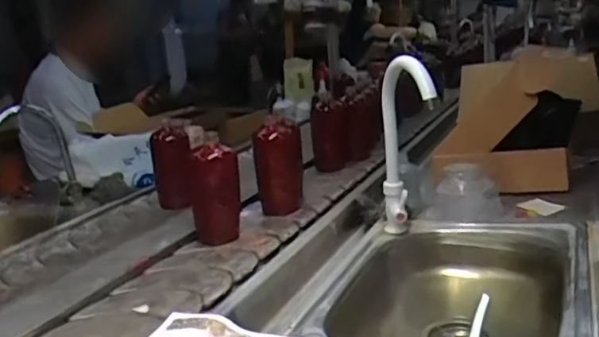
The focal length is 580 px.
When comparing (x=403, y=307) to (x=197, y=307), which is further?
(x=403, y=307)

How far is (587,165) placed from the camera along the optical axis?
1.27 meters

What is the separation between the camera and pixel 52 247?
1.09 metres

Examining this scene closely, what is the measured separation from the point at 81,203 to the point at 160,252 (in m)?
0.51

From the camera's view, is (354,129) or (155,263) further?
(354,129)

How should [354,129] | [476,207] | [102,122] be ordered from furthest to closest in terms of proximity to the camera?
[102,122], [354,129], [476,207]

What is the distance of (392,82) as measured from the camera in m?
0.96

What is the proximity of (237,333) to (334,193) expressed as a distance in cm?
57.0

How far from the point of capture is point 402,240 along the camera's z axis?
3.443ft

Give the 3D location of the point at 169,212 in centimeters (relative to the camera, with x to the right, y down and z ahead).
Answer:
(-28.5, 9.7, 127.2)

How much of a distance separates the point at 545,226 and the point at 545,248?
0.160 feet

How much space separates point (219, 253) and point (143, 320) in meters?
0.24

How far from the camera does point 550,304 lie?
0.91 m

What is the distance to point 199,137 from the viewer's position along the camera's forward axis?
1797 millimetres

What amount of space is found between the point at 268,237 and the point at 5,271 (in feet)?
1.49

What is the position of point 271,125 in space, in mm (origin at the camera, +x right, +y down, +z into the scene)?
(-56, -84, 1148)

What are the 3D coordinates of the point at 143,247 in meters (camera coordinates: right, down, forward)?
(-0.273, 0.138, 1.015)

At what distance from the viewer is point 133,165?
1562mm

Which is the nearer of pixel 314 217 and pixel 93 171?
pixel 314 217

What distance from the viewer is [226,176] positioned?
103.2 centimetres

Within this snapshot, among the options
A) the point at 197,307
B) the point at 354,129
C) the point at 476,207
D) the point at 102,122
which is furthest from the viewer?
the point at 102,122

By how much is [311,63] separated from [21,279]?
5.560ft

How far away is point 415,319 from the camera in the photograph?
0.94 metres
